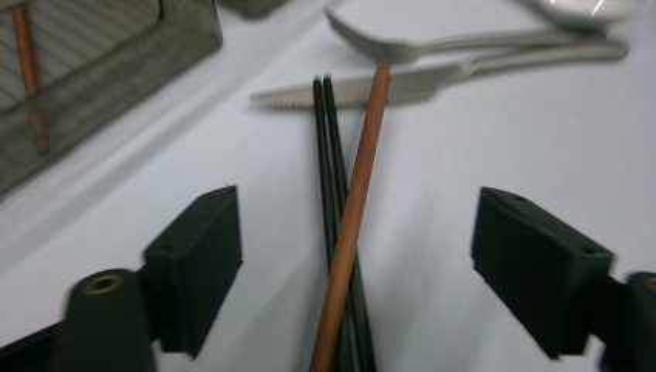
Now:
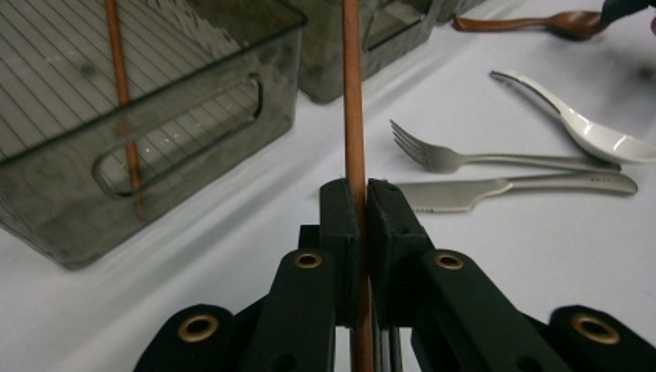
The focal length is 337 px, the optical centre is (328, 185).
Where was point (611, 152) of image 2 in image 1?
[591, 15]
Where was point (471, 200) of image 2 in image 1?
[431, 86]
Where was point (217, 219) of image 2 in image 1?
[139, 145]
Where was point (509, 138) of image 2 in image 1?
[474, 25]
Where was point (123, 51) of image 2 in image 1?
out of view
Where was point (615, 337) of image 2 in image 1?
on the gripper
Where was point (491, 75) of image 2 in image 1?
out of view
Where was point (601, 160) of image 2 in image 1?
[581, 30]
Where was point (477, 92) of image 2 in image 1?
out of view
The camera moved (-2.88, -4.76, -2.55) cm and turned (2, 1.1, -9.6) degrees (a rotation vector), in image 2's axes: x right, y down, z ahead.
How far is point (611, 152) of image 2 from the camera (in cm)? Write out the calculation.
In image 1: (591, 15)
Lens distortion: small
Without the rotation = (591, 15) rotated by (-2, -1.1, 9.6) degrees = (600, 76)
Shift in y = 76 − 152 = -76 px
Pixels from centre = 76 − 185 = -109 px
Depth = (focal length × move down − pixels from centre × move ahead) ÷ shift = (337 × (-4.76) − (-109) × (-2.55)) ÷ (-76) = (-1604.12 − 277.95) ÷ (-76) = -1882.07 ÷ (-76) = 24.8 cm
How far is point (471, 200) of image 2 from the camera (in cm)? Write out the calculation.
In image 1: (431, 86)
Lens distortion: small
Without the rotation = (431, 86) rotated by (-2, -1.1, 9.6) degrees = (437, 117)
Shift in y = 117 − 200 = -83 px
Pixels from centre = 117 − 185 = -68 px
Depth = (focal length × move down − pixels from centre × move ahead) ÷ shift = (337 × (-4.76) − (-68) × (-2.55)) ÷ (-83) = (-1604.12 − 173.4) ÷ (-83) = -1777.52 ÷ (-83) = 21.4 cm
